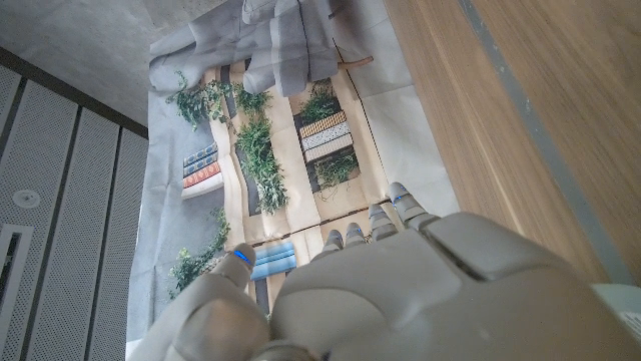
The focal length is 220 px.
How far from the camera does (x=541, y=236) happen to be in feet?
0.792

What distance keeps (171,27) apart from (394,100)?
109.9 cm

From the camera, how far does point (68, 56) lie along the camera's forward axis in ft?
3.468

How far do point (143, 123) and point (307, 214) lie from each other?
63.06 inches

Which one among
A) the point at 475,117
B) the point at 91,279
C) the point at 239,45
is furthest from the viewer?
the point at 91,279

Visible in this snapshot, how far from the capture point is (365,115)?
555 millimetres

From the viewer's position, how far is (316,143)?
57.2cm

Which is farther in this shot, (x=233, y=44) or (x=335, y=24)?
(x=233, y=44)

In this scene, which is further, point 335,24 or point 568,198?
point 335,24

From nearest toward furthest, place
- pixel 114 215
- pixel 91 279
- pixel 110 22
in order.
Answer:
pixel 110 22 < pixel 91 279 < pixel 114 215

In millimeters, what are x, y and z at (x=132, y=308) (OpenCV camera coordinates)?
(-485, 275, 570)

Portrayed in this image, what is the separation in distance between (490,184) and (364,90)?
0.375 meters

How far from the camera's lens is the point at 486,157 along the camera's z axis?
0.313 m

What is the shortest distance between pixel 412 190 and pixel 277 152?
0.345 m

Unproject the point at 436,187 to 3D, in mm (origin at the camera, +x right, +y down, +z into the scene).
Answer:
(250, -10, 485)

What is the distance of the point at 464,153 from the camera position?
1.247 feet

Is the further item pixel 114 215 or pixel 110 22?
pixel 114 215

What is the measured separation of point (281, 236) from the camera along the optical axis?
0.572m

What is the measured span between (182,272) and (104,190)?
3.575 feet

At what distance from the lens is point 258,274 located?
1.792ft

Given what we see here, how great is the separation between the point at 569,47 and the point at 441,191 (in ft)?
1.106

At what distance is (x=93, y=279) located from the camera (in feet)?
3.575

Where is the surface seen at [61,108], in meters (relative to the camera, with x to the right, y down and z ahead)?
(-1.338, -0.392, 1.144)
